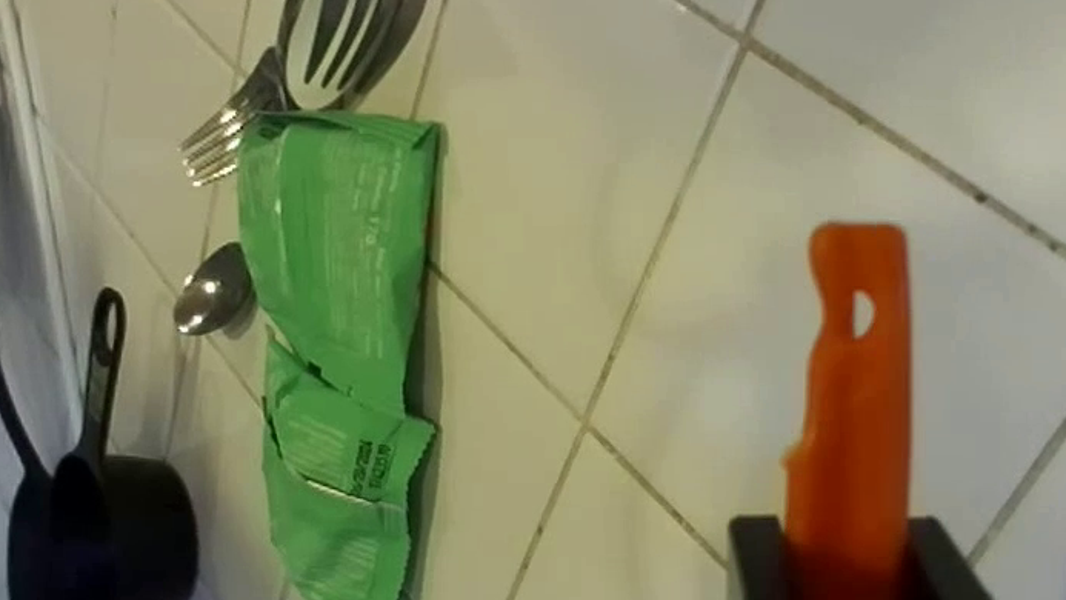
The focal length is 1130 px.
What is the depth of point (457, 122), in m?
0.342
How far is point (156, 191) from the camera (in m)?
0.494
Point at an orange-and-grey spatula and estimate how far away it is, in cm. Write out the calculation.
Location: (859, 456)
Edges: (787, 487), (908, 491)
Size in the image = √((908 - 787)² + (491 - 487)²) = 121 px
True size ≈ 1.7 cm
Distance from the camera = focal length · true size / size in the image = 1130 · 1.7 / 121 = 15.9 cm
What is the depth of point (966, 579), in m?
0.146
